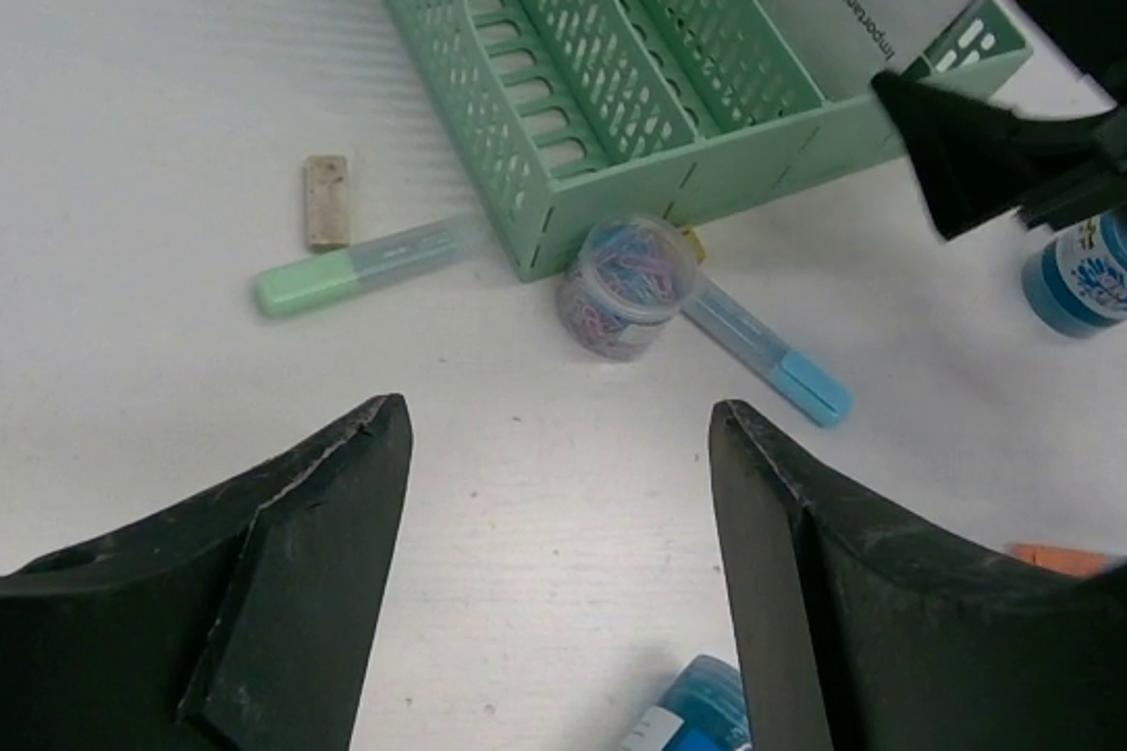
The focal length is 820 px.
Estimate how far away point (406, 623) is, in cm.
35.6
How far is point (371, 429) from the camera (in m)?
0.126
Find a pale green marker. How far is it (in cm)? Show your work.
Location: (335, 275)
Edges: (259, 298), (487, 233)
Apparent span = √((487 - 259)² + (298 - 233)²) = 237 px
Actual span ≈ 12.2 cm
Depth = focal length × actual span / apparent span = 820 × 12.2 / 237 = 42.2 cm
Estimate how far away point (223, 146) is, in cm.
43.3
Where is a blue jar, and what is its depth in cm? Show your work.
Location: (1088, 283)
Edges: (1054, 238), (1121, 321)
Apparent span = √((1121 - 1054)² + (321 - 238)²) = 107 px
Actual span ≈ 6.1 cm
Depth = focal length × actual span / apparent span = 820 × 6.1 / 107 = 46.7 cm
